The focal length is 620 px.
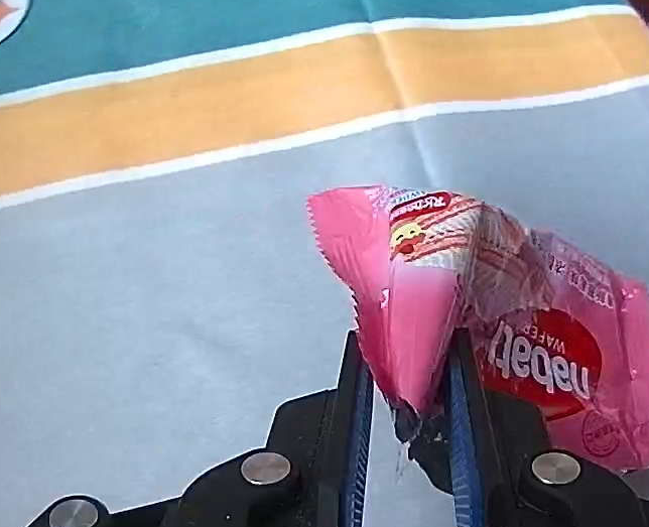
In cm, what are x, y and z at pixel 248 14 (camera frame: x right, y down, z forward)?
(-3.7, -11.2, 26.5)

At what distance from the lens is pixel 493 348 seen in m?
0.13

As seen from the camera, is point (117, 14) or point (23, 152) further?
point (117, 14)

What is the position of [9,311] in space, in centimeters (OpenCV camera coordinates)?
(-11.4, 2.0, 20.3)

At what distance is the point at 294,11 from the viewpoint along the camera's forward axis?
26.7 centimetres

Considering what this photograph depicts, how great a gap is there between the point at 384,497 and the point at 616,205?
14.8cm

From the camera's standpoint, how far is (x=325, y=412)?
0.10m

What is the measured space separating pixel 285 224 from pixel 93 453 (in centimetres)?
10.5

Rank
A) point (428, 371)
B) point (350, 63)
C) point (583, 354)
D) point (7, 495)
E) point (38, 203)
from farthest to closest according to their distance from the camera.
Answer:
point (350, 63)
point (38, 203)
point (7, 495)
point (583, 354)
point (428, 371)

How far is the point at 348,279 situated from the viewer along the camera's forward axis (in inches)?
4.96

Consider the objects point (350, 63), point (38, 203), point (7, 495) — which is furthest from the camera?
point (350, 63)

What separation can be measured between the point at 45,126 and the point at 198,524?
0.21 m

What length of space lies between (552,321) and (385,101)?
0.436 ft

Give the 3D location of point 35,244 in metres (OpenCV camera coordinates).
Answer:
(-0.108, -0.005, 0.214)

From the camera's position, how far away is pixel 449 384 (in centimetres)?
10.7

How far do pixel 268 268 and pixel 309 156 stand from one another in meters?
0.05

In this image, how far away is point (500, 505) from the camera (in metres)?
0.07

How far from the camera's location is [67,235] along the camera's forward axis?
21.7 centimetres

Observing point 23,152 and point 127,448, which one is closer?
point 127,448

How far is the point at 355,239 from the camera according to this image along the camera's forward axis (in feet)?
0.43

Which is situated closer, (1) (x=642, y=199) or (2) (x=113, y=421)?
(2) (x=113, y=421)

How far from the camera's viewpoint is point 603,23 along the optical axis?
0.28 metres

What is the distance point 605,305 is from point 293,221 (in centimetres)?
11.3
